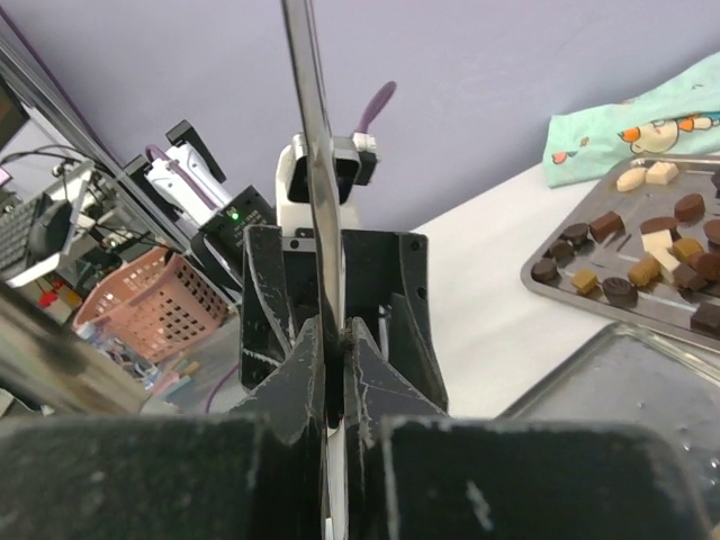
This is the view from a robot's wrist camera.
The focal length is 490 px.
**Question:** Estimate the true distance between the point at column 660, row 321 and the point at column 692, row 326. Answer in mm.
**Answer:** 29 mm

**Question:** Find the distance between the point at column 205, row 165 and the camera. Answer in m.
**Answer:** 0.540 m

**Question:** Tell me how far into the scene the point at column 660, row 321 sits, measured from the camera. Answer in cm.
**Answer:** 49.0 cm

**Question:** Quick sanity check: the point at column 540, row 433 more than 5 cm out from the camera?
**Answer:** nope

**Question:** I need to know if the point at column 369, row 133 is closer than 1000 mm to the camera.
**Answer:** yep

